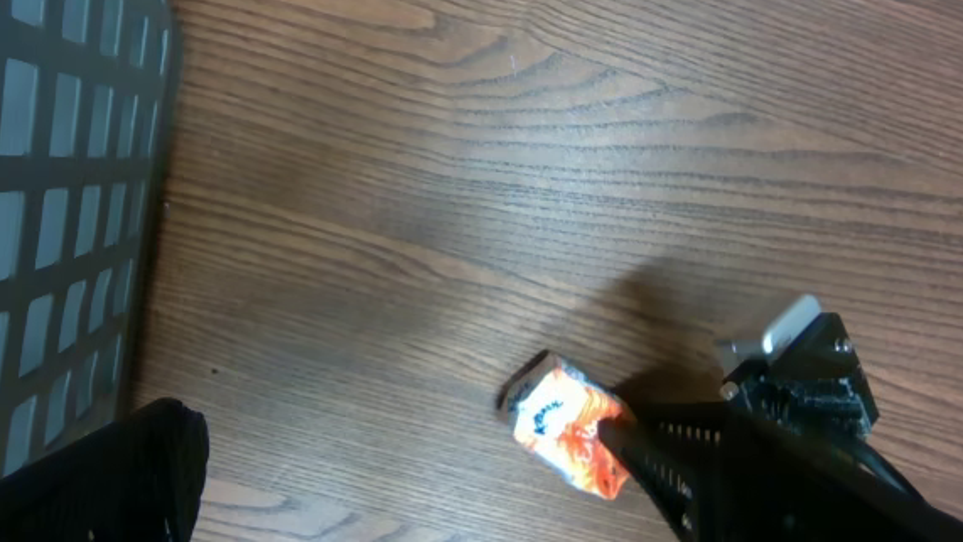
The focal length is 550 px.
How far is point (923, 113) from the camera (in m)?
0.311
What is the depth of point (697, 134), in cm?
30.6
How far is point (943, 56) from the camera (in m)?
0.308
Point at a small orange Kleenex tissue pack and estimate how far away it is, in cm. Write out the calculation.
Pixel: (557, 406)
Endpoints: (512, 381), (611, 454)
Span in the image = √((611 − 512)² + (454 − 381)²) = 123 px
Actual span ≈ 6.5 cm
Distance from the camera = focal length × actual span ÷ span in the image = 550 × 6.5 ÷ 123 = 29.1 cm
